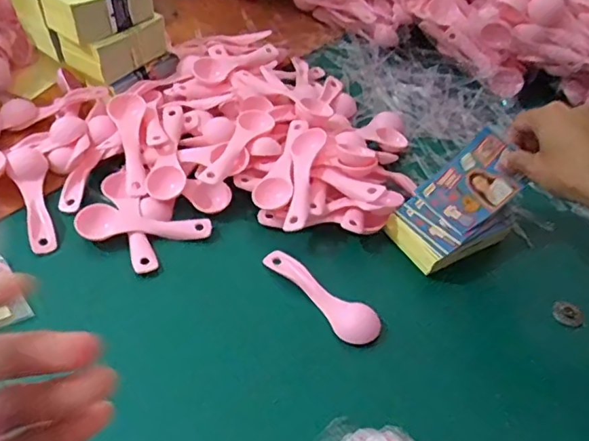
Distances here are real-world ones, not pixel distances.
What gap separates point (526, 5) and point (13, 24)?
1.831 ft

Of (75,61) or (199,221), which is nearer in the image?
(199,221)

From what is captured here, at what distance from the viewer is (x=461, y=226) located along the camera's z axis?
0.45 m

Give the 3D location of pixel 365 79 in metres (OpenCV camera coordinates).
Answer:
(0.086, -0.174, 0.664)

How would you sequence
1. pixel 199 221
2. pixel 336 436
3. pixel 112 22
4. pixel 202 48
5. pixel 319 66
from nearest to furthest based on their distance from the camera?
pixel 336 436 < pixel 199 221 < pixel 112 22 < pixel 202 48 < pixel 319 66

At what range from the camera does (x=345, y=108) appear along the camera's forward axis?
0.60 metres

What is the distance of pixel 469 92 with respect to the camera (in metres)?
0.67

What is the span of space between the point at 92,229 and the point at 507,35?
48.5 cm

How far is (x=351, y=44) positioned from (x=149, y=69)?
0.27 meters

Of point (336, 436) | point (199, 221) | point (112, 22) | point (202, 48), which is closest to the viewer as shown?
point (336, 436)

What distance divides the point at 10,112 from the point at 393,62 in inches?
17.90

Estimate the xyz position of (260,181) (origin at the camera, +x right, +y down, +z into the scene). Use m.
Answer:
(-0.031, -0.035, 0.488)

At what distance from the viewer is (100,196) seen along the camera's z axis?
0.48 meters

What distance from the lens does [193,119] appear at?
530 millimetres

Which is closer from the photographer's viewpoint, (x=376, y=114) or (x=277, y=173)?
(x=277, y=173)

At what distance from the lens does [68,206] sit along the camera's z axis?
472mm

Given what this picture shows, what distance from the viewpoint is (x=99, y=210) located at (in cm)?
45.9

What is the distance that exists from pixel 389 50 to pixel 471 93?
0.12 m

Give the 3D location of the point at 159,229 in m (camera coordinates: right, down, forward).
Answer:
(-0.118, 0.008, 0.462)

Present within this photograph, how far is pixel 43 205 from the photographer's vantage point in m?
0.46

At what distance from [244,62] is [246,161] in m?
0.17

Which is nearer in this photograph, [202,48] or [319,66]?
[202,48]

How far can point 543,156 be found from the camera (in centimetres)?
38.8
